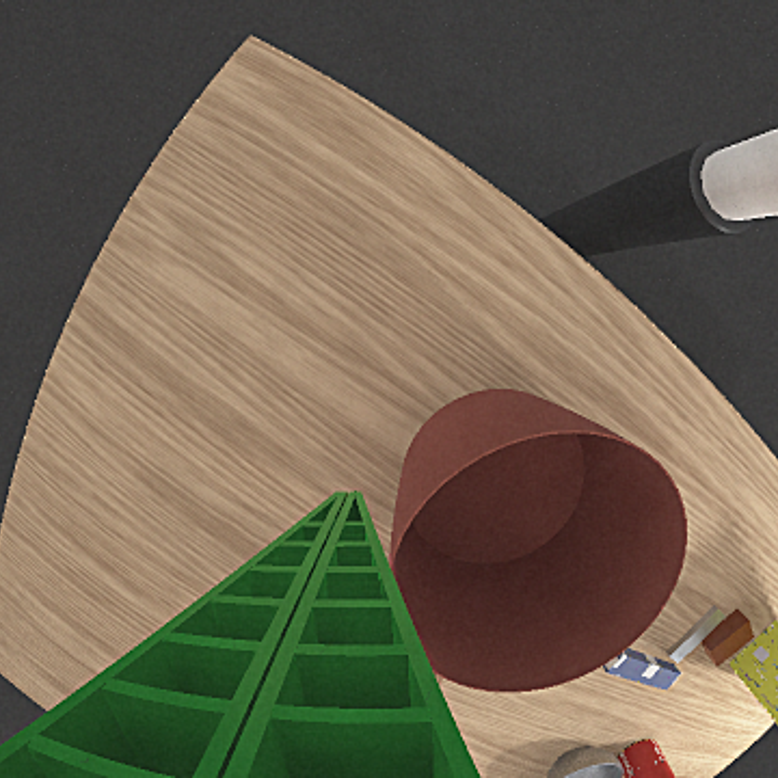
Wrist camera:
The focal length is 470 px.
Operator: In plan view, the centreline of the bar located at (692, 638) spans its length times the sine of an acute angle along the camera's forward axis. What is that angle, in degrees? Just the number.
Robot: 49
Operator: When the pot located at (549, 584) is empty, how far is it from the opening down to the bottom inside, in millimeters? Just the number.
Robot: 153
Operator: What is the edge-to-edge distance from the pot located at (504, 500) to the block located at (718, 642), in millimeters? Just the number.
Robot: 288
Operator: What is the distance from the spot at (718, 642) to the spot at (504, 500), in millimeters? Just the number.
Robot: 362
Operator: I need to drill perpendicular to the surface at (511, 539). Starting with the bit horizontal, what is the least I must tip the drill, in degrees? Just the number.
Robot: 90
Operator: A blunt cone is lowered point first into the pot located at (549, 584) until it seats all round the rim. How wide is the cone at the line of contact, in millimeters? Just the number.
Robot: 181
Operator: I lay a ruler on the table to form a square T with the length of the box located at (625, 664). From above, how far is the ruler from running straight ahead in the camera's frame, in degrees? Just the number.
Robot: 31
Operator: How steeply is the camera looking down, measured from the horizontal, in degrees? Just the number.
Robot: 79
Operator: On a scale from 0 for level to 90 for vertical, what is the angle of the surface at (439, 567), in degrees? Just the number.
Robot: 85
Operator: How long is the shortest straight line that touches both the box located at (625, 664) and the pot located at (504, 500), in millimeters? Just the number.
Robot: 183
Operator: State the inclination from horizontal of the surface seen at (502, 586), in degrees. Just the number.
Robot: 85
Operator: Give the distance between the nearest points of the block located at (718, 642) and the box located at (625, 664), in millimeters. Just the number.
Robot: 43
